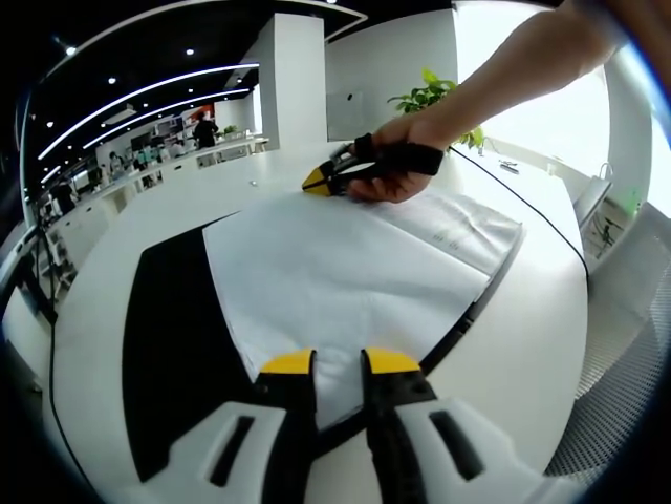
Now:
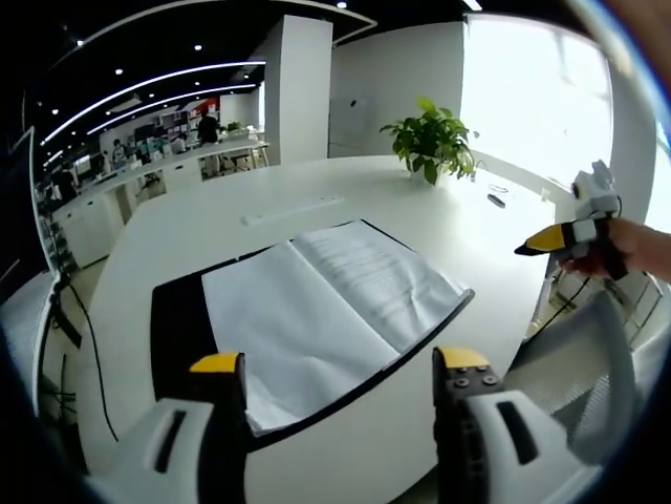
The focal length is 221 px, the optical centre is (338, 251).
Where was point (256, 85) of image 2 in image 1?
[249, 90]
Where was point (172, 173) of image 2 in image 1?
[171, 173]
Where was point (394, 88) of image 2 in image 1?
[390, 80]
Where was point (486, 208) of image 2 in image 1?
[502, 173]
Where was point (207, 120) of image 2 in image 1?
[203, 123]
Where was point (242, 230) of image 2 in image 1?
[252, 190]
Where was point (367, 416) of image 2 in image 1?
[480, 368]
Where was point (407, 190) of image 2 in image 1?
hidden
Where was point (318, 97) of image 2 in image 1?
[314, 93]
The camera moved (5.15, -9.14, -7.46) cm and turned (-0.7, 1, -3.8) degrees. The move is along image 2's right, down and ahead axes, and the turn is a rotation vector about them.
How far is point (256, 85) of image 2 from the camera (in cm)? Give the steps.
In image 1: (249, 90)
Lens distortion: too large to triangulate
Depth ≈ 475.7 cm
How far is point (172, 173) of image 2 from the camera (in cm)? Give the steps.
In image 1: (171, 173)
Lens distortion: too large to triangulate
Depth ≈ 166.1 cm
